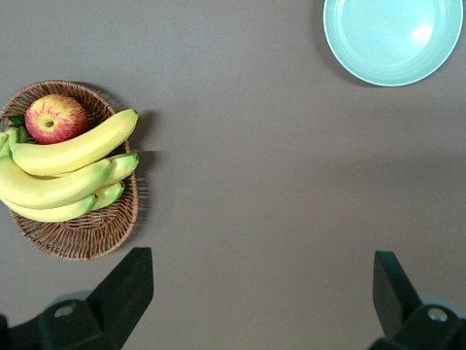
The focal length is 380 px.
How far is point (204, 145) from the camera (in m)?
0.586
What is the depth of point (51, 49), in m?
0.568
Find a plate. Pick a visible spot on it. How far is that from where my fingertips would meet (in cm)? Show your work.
Where the fingertips would meet: pixel (263, 272), depth ~ 16.4 cm
Plate: pixel (393, 9), depth ~ 54.9 cm
Ahead = object depth - fingertip depth = 54.9 - 16.4 = 38.5 cm
Right of the fingertips ~ 16.6 cm
Down from the fingertips ~ -23.8 cm
Straight-line distance = sqrt(ahead**2 + right**2 + down**2) = sqrt(38.5**2 + 16.6**2 + (-23.8)**2) = 48.2 cm
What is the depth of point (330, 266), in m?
0.610
